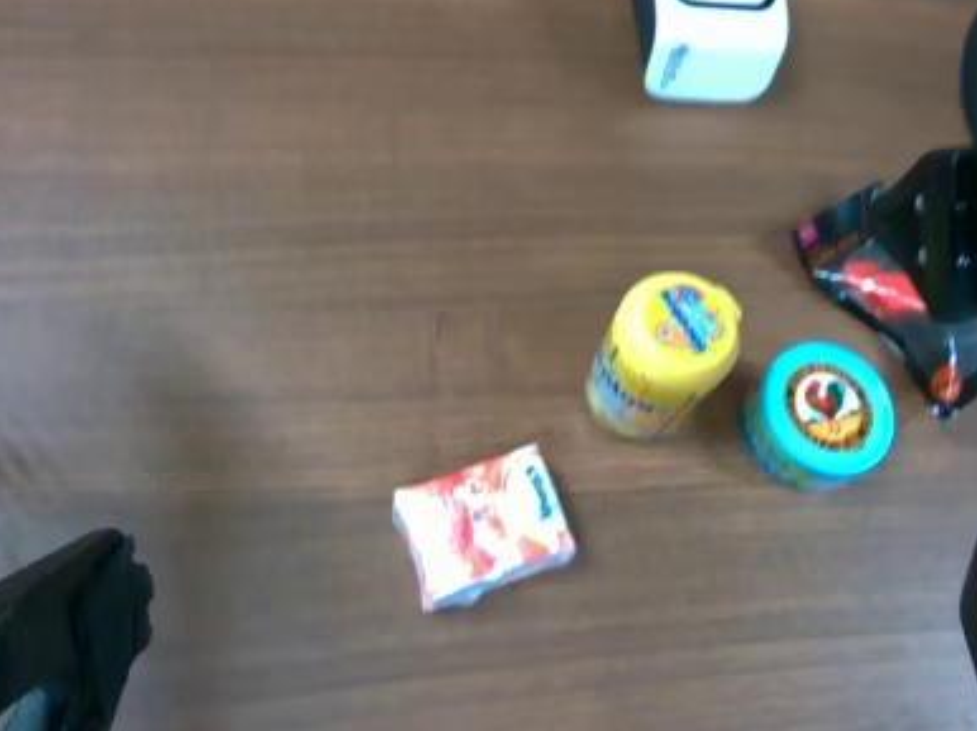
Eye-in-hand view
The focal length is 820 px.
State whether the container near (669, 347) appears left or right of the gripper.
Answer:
Right.
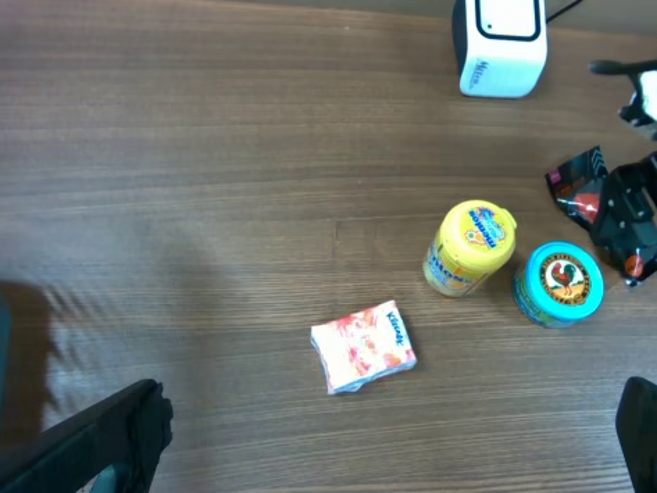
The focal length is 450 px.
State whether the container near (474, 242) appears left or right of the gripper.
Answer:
Right.
